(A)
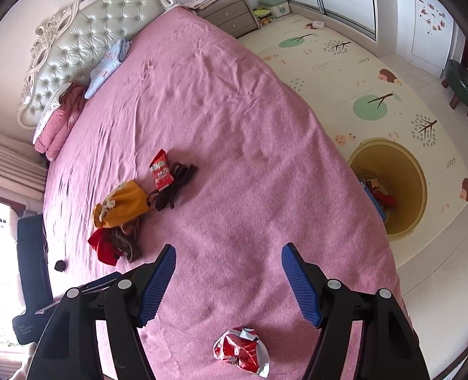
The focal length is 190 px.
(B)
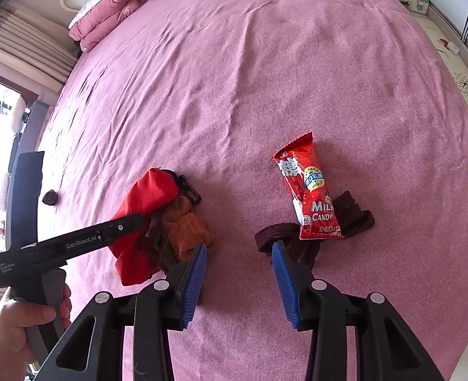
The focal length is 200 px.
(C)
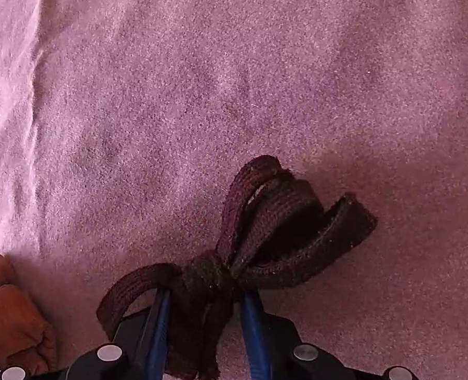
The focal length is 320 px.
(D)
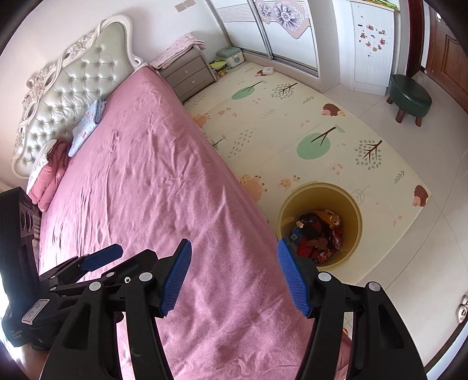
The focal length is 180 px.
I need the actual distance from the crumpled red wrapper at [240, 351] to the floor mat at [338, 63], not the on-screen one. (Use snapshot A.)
1314 mm
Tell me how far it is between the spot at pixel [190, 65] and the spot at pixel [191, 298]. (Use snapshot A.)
573 mm
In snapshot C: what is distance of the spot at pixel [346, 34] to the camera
125 mm
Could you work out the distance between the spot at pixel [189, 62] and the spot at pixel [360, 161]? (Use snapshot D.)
1523 mm
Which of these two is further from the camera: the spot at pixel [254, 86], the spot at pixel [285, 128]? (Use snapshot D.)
the spot at pixel [254, 86]
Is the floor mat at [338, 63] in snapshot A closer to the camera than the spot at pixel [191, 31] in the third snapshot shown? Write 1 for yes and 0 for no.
0
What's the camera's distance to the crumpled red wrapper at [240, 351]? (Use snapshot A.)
175 mm
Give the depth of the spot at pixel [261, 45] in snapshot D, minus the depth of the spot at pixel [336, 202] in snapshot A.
972 mm
